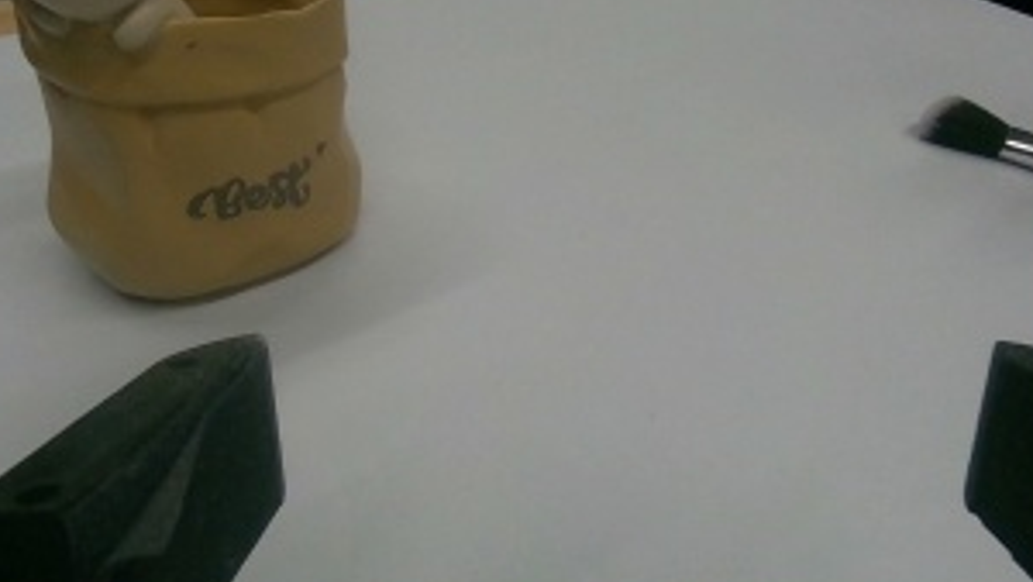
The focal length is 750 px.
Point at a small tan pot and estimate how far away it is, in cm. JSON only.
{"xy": [204, 163], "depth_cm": 18.3}
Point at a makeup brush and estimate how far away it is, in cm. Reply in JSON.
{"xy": [958, 125], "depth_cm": 33.8}
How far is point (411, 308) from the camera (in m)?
0.218
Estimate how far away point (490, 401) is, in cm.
19.6
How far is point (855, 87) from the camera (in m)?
0.381
